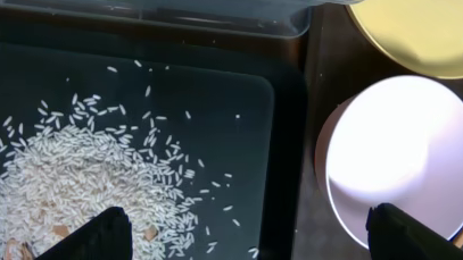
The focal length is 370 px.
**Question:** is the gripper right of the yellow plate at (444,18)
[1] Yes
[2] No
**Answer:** [2]

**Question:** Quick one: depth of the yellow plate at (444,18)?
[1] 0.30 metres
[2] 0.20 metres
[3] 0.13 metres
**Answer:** [1]

